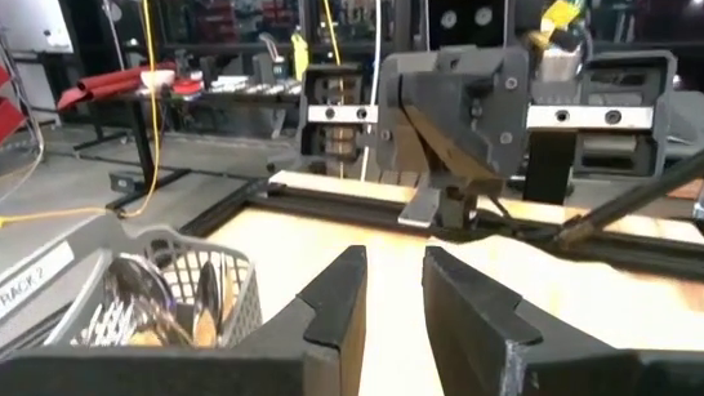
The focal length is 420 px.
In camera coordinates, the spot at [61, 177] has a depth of 331 centimetres.
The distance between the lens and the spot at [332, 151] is 25 centimetres.
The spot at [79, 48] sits 357 centimetres from the camera.
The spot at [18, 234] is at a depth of 246 centimetres.
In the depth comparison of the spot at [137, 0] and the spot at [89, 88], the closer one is the spot at [89, 88].
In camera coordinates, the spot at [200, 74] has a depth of 236 centimetres.
